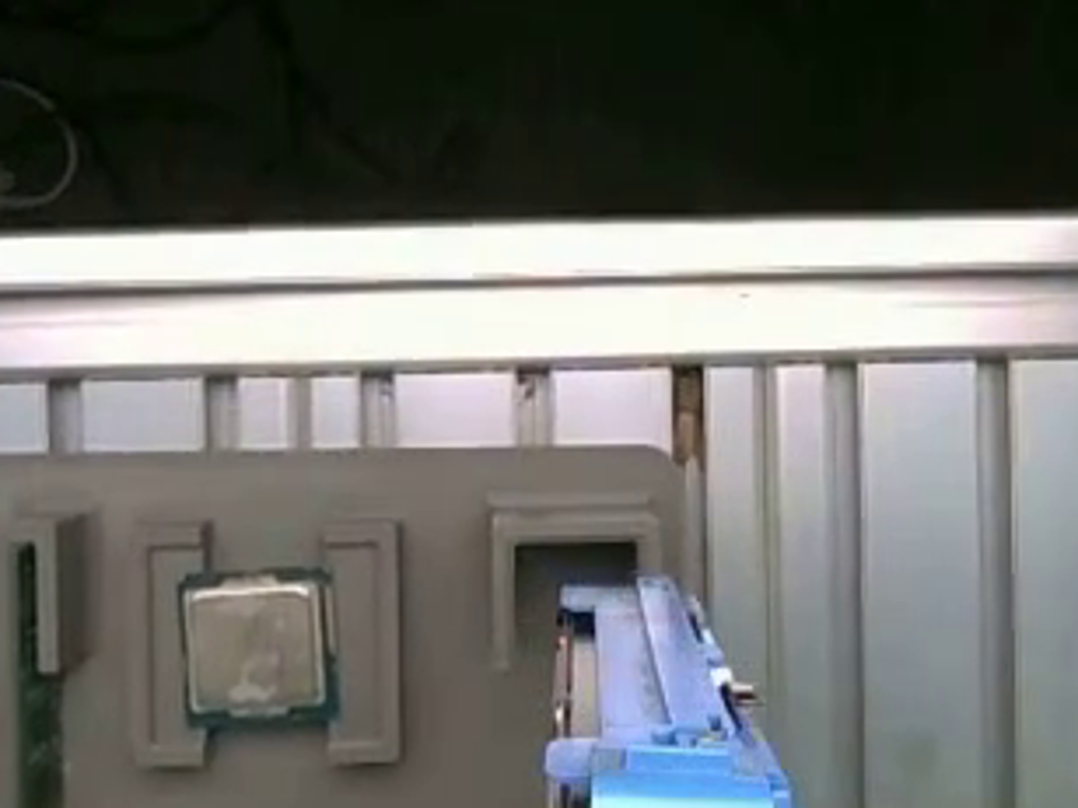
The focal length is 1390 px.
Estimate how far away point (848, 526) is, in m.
0.361
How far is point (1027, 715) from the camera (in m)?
0.363
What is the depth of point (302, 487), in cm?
34.6
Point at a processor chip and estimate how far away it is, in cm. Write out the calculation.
Pixel: (253, 627)
Edge pixels: (255, 575), (262, 722)
Span in pixels = sqrt((262 - 255)^2 + (722 - 575)^2) = 147 px
True span: about 3.6 cm
Distance from the camera = focal length * true span / span in pixels = 1390 * 3.6 / 147 = 34.0 cm
